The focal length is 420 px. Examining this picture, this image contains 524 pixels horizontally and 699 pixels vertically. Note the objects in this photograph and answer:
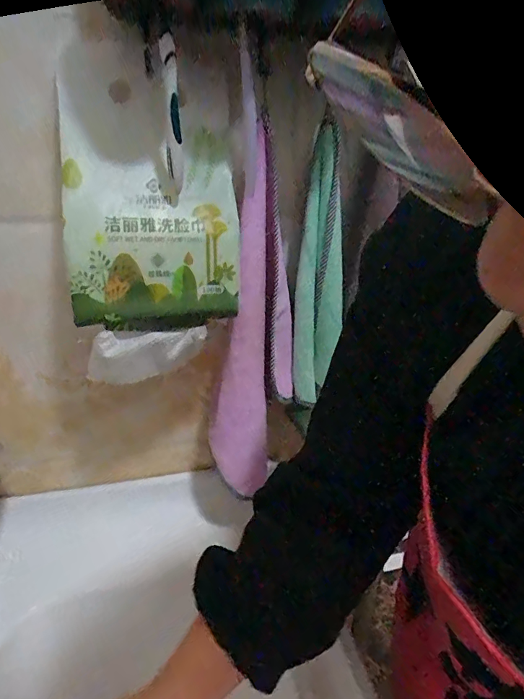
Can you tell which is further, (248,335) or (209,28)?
(248,335)

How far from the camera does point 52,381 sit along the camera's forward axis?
0.494 m

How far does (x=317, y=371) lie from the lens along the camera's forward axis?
0.513m

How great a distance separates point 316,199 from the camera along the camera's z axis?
0.460m

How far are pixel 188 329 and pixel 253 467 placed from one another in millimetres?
193

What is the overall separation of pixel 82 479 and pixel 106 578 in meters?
0.130

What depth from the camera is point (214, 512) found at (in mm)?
570

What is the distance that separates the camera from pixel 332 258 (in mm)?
474

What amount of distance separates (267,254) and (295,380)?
0.158m

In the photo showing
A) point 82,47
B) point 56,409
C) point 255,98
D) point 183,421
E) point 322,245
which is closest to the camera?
point 82,47

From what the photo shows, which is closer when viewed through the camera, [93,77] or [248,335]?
[93,77]

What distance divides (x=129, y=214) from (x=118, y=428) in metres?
0.303

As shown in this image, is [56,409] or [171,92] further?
[56,409]

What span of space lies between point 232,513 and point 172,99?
48.6 cm

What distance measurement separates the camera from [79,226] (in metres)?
0.357

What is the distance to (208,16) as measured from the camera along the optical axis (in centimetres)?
33.8

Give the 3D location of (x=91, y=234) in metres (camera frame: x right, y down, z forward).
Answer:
(-0.147, -0.099, 0.365)

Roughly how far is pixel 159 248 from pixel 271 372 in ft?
0.642

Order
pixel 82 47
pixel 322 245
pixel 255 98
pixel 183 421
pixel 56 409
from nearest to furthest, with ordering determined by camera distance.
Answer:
pixel 82 47 < pixel 255 98 < pixel 322 245 < pixel 56 409 < pixel 183 421

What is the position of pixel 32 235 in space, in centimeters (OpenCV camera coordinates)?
(-26.2, -13.0, 48.4)

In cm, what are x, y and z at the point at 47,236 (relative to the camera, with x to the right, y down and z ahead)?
(-25.3, -13.3, 50.0)

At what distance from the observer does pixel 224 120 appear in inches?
14.91

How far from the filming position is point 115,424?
0.561 m
